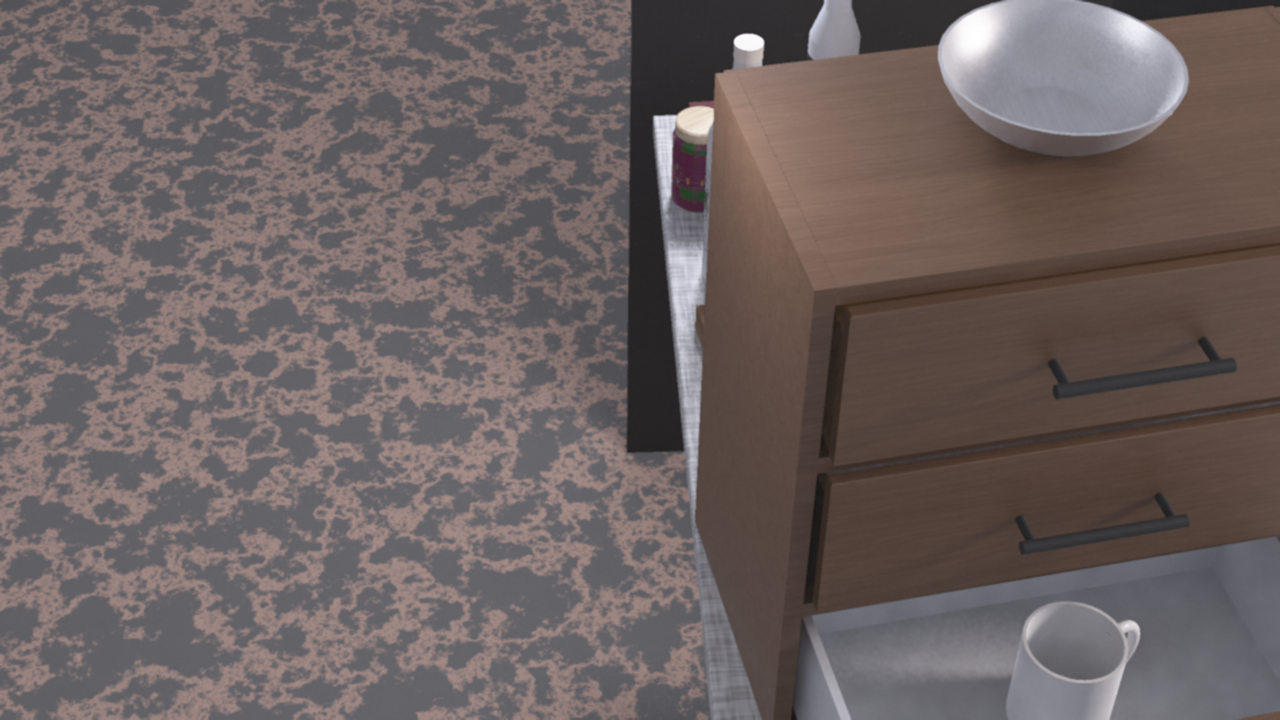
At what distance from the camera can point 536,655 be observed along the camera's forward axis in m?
2.909

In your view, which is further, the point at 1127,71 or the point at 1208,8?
the point at 1208,8

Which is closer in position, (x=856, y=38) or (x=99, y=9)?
(x=856, y=38)

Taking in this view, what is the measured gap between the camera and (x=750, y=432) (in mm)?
1566

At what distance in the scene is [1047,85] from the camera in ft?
4.905

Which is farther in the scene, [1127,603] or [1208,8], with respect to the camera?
[1208,8]

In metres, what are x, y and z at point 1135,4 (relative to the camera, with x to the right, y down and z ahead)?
(0.551, -0.395, 2.119)

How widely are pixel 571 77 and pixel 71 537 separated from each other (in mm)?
1542

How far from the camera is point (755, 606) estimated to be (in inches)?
64.60

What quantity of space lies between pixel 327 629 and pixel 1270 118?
1.861 m

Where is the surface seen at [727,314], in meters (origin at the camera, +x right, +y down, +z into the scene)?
(0.073, -0.038, 1.587)

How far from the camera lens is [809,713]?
63.56 inches

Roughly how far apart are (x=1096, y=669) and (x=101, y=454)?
6.675 ft

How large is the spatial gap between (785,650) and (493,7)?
9.590 feet

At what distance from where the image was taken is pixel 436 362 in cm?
339.7

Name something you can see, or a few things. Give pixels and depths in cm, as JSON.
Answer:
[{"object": "jar", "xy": [690, 157], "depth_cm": 216.1}, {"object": "bowl", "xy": [1061, 75], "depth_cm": 150.1}]

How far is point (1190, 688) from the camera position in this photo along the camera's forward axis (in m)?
1.688

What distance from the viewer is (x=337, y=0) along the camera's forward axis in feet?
14.065
